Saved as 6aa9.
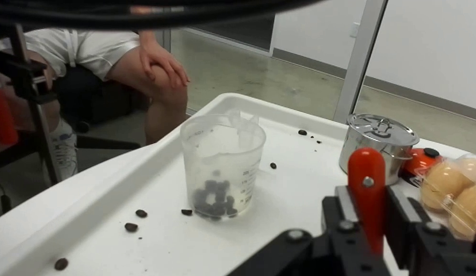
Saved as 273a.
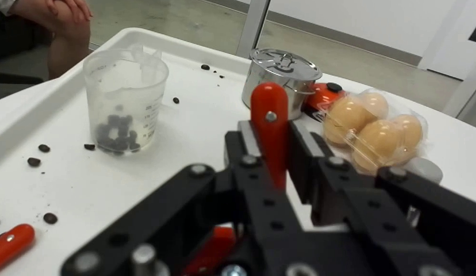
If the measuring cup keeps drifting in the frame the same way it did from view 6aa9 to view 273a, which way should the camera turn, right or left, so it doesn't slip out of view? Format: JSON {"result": "left"}
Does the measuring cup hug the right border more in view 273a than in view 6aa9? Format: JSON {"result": "no"}
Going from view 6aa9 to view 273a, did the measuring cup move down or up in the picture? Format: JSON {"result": "up"}
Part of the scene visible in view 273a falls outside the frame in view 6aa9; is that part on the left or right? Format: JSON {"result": "right"}
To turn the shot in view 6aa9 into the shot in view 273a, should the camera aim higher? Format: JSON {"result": "no"}
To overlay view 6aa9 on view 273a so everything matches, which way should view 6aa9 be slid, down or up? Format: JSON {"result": "up"}
